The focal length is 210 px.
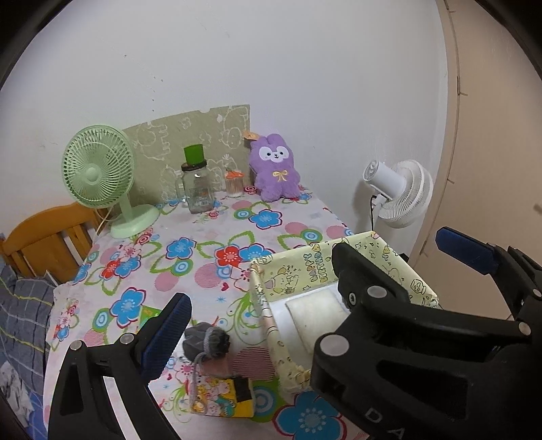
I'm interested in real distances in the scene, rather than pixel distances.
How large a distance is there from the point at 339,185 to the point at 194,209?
22.75 inches

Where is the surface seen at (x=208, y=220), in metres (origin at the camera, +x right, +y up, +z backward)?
(-0.169, 0.043, -0.526)

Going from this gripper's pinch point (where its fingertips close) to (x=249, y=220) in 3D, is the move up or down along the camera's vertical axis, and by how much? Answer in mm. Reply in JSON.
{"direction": "up", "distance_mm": 73}

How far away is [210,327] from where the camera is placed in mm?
231

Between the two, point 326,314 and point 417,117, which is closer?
point 326,314

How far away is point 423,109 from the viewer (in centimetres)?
68.2

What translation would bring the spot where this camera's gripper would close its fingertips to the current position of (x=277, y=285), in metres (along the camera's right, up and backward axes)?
(0.006, -0.032, -0.149)

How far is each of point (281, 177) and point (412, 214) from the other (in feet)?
1.552

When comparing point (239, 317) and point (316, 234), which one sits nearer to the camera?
point (239, 317)

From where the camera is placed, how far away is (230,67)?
1.520ft

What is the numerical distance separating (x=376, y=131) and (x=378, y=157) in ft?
0.407

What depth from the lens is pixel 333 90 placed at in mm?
581

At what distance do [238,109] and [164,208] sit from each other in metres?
0.386

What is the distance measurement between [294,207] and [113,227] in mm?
538

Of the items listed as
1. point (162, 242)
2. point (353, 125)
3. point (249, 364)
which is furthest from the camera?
point (353, 125)

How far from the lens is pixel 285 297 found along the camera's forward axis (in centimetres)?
29.8

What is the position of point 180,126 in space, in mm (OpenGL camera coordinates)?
(-282, 337, -526)

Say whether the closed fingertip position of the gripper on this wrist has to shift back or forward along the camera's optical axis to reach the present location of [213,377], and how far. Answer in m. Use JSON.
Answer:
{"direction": "forward", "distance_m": 0.059}

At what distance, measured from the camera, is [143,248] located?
1.421 feet

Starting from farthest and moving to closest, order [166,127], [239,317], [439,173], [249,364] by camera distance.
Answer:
1. [439,173]
2. [166,127]
3. [239,317]
4. [249,364]

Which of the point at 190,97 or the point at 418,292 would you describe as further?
the point at 190,97

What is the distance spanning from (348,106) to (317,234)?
0.535m

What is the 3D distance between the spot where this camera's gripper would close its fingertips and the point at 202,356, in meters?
0.157

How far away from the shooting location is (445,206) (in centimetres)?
86.9

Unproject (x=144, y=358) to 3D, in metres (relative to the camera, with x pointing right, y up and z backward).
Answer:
(-0.051, -0.048, -0.060)

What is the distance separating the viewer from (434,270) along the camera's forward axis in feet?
3.381

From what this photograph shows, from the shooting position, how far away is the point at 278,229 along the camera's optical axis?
1.565ft
